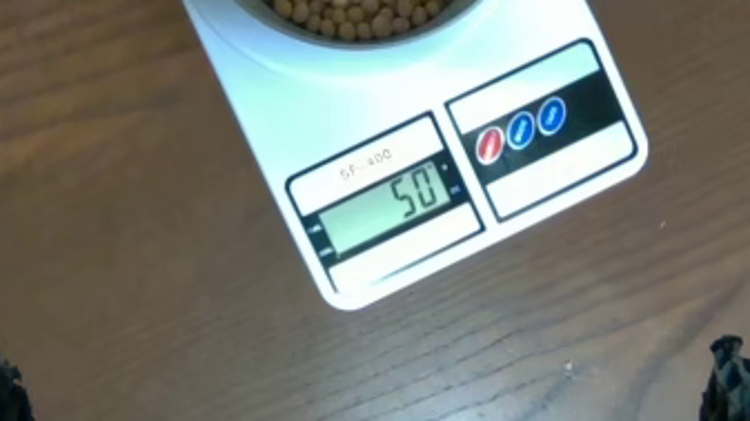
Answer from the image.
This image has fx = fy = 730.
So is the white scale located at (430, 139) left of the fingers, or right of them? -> Right.
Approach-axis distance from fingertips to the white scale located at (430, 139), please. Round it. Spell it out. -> Eight inches.
